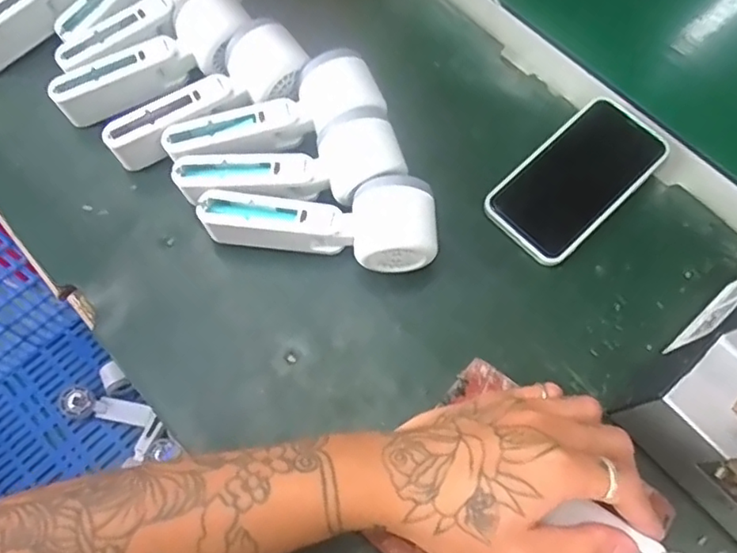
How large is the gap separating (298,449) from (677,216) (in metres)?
0.342

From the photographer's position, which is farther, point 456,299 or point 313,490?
point 456,299

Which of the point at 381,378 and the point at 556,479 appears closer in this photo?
the point at 556,479

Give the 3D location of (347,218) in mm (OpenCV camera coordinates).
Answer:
(-15, -41, 420)

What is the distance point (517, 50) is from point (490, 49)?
0.024 m

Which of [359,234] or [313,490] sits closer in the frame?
[313,490]

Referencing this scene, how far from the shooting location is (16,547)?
27.9 cm

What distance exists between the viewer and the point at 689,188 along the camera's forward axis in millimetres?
482

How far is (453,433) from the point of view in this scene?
320mm

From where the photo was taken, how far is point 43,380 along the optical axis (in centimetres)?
114.7

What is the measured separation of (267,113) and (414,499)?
0.292 m

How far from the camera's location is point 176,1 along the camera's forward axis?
472 mm

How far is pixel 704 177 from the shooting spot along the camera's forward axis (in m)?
0.485

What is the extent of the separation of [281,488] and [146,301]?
0.670 feet

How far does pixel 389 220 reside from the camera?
1.360 ft

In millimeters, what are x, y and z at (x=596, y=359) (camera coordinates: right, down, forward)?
(163, 59, 433)

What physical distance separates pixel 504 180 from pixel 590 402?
194mm

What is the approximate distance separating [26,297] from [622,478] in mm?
1020

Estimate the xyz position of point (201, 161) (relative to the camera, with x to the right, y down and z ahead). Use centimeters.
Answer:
(-12.2, -8.4, 43.1)

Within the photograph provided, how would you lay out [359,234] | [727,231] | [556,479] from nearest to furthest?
[556,479] < [359,234] < [727,231]

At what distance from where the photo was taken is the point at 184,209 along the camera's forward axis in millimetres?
447

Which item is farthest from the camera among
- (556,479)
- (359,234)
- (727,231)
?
(727,231)

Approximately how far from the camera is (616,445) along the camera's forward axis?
32.4 centimetres
